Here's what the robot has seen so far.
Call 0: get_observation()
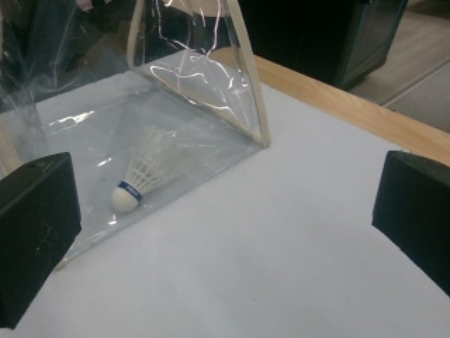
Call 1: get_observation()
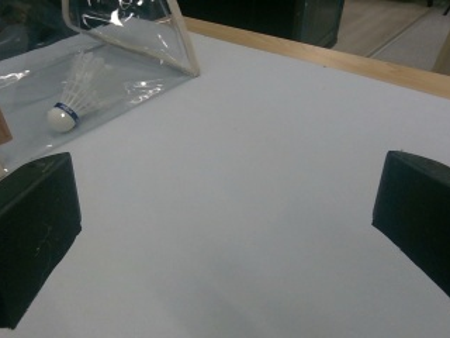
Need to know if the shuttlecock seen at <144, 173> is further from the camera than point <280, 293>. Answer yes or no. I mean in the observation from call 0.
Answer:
yes
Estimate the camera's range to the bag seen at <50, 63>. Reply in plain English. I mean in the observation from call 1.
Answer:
428 mm from the camera.
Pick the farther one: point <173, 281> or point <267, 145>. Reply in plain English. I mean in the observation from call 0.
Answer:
I'd go with point <267, 145>.
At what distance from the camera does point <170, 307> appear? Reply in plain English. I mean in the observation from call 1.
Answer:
173 mm or so.
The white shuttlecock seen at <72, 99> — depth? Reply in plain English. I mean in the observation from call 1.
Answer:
Maybe 295 mm.
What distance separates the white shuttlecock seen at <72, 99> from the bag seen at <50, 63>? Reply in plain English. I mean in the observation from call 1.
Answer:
188 mm
